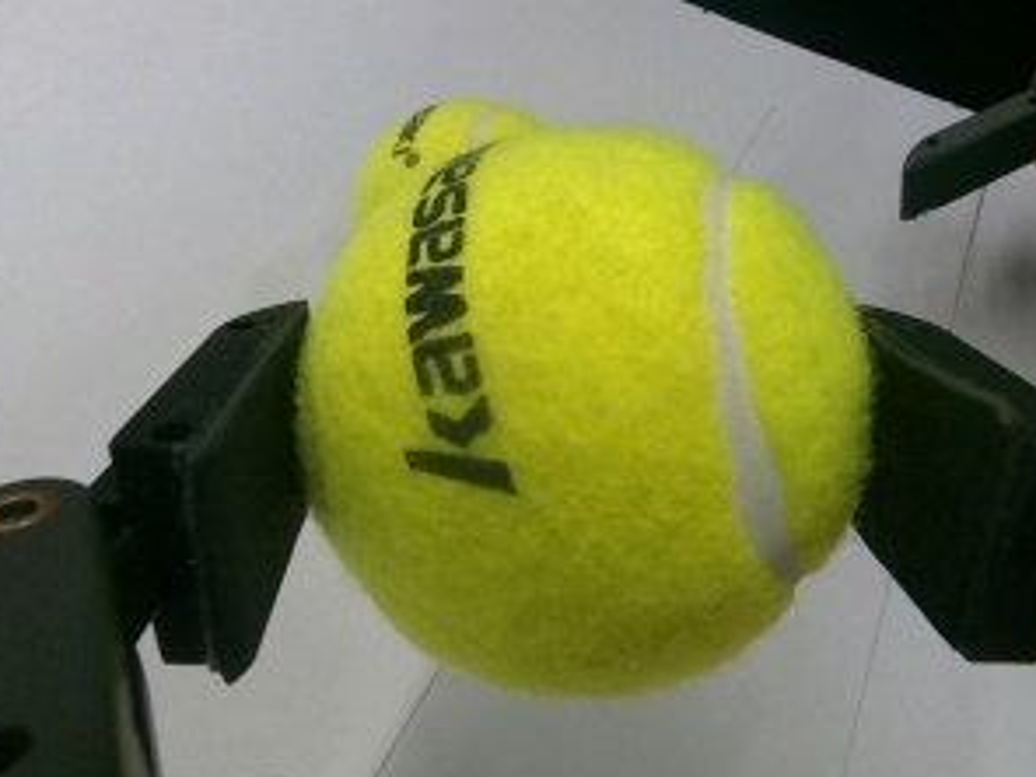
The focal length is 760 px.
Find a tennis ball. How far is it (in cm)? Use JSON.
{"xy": [586, 386], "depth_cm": 7.3}
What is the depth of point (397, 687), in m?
0.167
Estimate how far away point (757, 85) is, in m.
0.333
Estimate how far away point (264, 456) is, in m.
0.089
